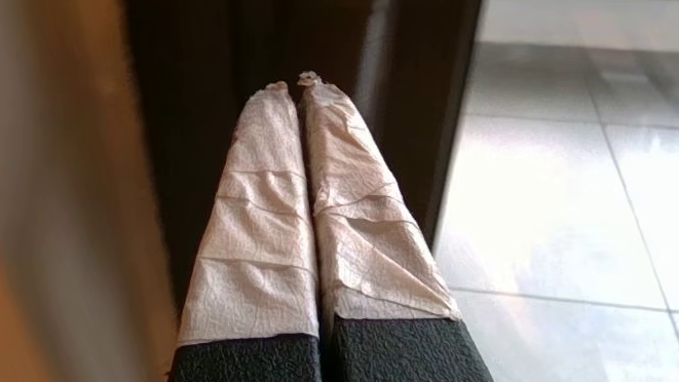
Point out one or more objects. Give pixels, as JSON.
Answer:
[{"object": "handle", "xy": [372, 47]}]

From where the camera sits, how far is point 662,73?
2.098m

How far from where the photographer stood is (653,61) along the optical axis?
2.114m

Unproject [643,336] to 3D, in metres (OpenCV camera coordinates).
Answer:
(0.603, 0.290, 1.472)

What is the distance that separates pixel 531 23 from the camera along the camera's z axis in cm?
214.9

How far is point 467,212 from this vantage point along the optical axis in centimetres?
165.7

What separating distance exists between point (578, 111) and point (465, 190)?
1.628 feet

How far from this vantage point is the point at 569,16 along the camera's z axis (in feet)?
7.080

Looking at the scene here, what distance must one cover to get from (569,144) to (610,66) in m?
0.395

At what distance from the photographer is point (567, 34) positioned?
2.197 metres

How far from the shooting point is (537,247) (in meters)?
1.608

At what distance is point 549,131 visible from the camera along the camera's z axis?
6.232 ft

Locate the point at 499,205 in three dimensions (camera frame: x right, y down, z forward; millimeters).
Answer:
(374, 33, 1682)
